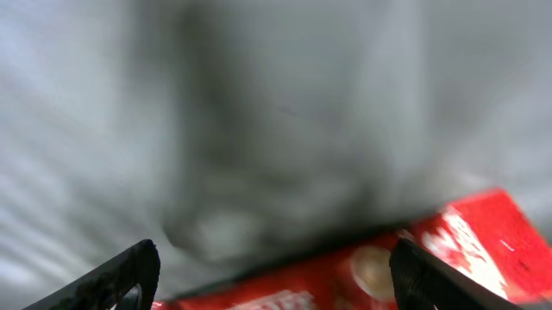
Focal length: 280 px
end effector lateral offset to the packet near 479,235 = Right by 64 millimeters.
